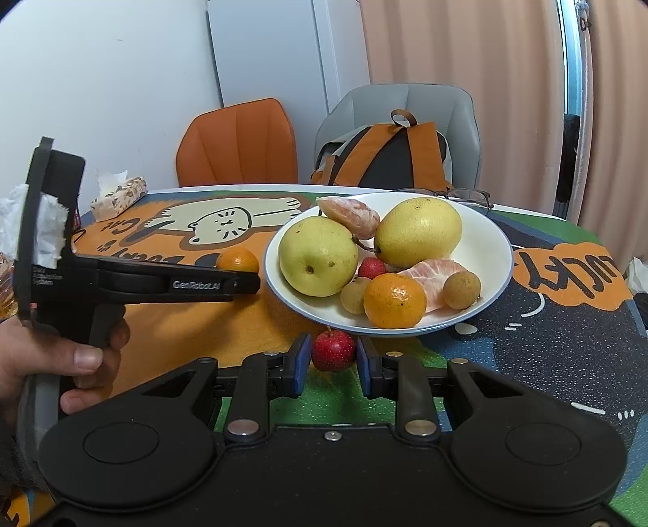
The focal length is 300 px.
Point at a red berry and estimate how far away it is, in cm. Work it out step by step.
Location: (334, 348)
Edges: (330, 371), (336, 330)
Apparent size = sqrt((336 - 330)**2 + (371 - 330)**2) = 41 px
True size ~ 1.9 cm
Distance from the camera = focal length * true size / apparent size = 300 * 1.9 / 41 = 13.9 cm
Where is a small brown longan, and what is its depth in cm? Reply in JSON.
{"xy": [462, 288], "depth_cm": 18.9}
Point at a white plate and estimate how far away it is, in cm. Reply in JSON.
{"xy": [484, 251], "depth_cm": 23.5}
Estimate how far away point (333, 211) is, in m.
0.230
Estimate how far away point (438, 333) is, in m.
0.207
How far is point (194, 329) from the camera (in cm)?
23.9
